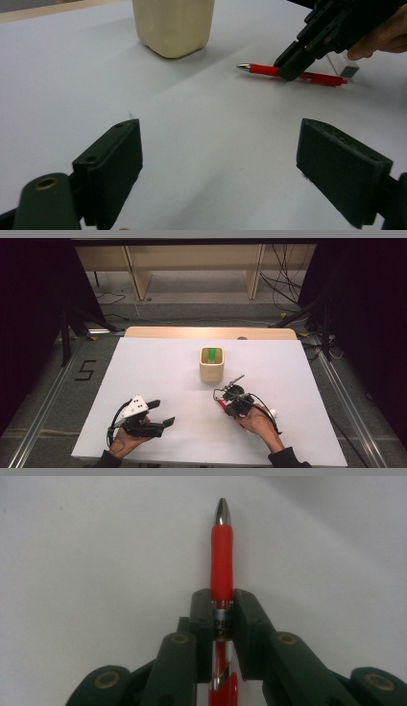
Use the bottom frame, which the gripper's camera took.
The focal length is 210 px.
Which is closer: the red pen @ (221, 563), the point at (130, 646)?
The red pen @ (221, 563).
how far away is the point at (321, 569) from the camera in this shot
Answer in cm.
Estimated at 12.2 centimeters.
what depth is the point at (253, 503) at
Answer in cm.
Maybe 12.9 centimeters.
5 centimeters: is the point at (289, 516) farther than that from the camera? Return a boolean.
True
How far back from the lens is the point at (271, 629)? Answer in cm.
7.0 centimeters from the camera.
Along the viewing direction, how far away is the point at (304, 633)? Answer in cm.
It's about 11.8 centimeters away.
